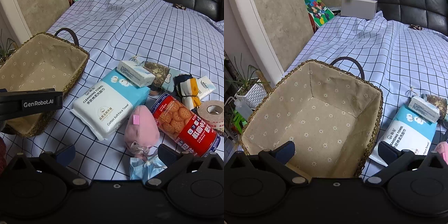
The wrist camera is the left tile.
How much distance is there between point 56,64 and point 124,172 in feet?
1.062

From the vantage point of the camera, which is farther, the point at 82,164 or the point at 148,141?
the point at 82,164

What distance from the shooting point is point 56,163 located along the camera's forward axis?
0.260 feet

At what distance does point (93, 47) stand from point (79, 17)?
0.330 metres

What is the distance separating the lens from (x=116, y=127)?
25.3 cm

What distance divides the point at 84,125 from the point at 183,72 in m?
0.304

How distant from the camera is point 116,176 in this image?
22.8cm

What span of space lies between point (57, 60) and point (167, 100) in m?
0.296

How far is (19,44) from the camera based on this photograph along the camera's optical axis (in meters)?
0.423

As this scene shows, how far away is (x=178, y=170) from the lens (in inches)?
2.65

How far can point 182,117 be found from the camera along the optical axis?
0.685 ft

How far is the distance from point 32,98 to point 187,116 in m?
0.236

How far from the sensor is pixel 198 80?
0.274 meters

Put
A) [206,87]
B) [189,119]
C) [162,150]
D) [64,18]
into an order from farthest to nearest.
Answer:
[64,18]
[206,87]
[189,119]
[162,150]

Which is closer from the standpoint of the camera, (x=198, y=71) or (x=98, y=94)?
(x=98, y=94)

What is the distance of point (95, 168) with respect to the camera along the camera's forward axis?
0.786 ft

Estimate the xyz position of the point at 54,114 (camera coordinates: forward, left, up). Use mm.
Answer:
(275, 133, -4)

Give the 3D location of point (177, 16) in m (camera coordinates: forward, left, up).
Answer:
(0.451, -0.324, 0.484)

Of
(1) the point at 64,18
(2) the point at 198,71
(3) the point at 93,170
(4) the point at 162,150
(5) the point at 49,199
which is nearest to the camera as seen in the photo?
(5) the point at 49,199

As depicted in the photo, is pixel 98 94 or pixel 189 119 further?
pixel 98 94

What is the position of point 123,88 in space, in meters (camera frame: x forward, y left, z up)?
(0.265, -0.024, 0.049)

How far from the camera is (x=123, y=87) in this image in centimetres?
26.6

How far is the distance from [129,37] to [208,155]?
412 millimetres
